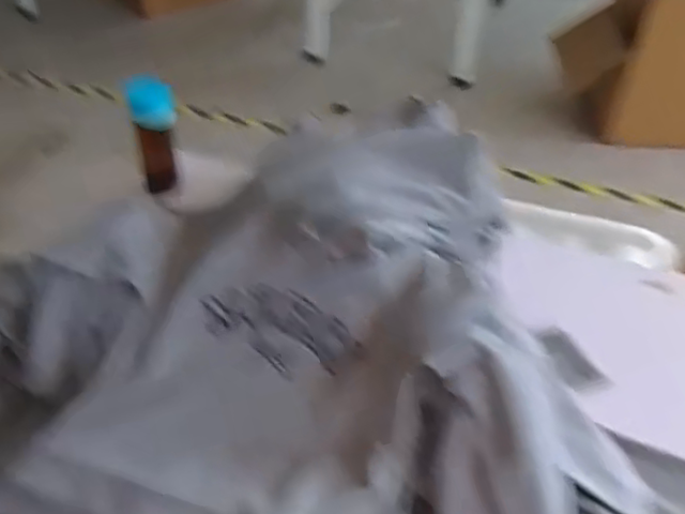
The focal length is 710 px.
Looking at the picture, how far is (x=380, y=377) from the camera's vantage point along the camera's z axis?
0.768m

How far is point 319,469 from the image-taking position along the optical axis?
70.9 centimetres

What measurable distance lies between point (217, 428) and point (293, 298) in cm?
17.3

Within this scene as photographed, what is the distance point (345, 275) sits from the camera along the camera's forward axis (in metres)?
0.815

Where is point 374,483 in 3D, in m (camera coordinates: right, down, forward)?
(0.030, 0.224, 0.704)

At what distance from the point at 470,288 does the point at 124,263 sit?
1.374 ft

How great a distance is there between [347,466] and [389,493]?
5.0 centimetres

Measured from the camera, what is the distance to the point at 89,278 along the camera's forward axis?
87.1 centimetres

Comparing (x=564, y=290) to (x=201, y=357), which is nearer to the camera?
(x=201, y=357)

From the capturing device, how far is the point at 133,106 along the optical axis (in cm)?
119.5

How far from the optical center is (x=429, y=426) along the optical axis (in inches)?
28.90

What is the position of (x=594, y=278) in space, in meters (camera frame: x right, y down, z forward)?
(0.399, 0.036, 1.198)

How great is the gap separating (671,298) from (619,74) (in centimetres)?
176.3

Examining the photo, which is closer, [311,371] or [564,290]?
[311,371]

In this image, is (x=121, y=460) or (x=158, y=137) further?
(x=158, y=137)

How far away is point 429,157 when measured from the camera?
3.008 ft

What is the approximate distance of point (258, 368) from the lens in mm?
816

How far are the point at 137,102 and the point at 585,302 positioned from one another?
0.814 meters

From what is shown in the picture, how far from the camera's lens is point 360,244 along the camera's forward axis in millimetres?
809

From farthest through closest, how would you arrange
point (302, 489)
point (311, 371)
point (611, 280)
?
point (611, 280) → point (311, 371) → point (302, 489)

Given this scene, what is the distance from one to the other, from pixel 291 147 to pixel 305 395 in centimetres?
38.7

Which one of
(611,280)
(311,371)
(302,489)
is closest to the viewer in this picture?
(302,489)

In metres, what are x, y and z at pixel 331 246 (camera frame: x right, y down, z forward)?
(-0.014, -0.011, 0.817)
